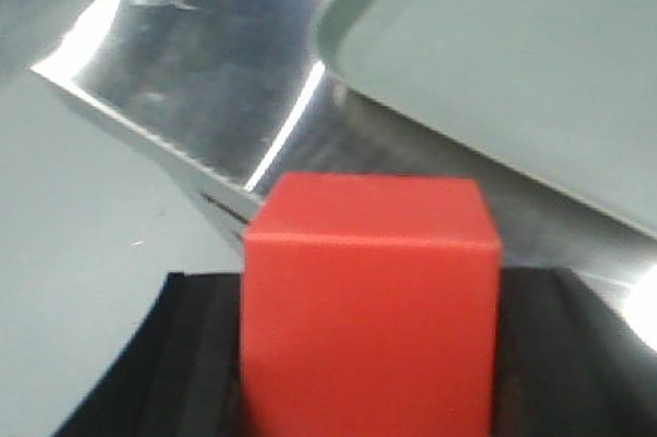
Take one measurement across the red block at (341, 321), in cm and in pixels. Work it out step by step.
True size ≈ 3.2 cm
Edges: (243, 316), (494, 330)
Size in the image = √((494 - 243)² + (330 - 316)²) = 251 px
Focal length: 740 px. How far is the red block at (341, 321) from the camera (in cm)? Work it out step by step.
Depth = focal length × true size / size in the image = 740 × 3.2 / 251 = 9.4 cm
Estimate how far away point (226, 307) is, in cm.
10.1
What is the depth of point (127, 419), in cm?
7.9
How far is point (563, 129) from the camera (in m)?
0.299
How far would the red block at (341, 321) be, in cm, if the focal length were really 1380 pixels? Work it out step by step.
Depth = focal length × true size / size in the image = 1380 × 3.2 / 251 = 17.6 cm
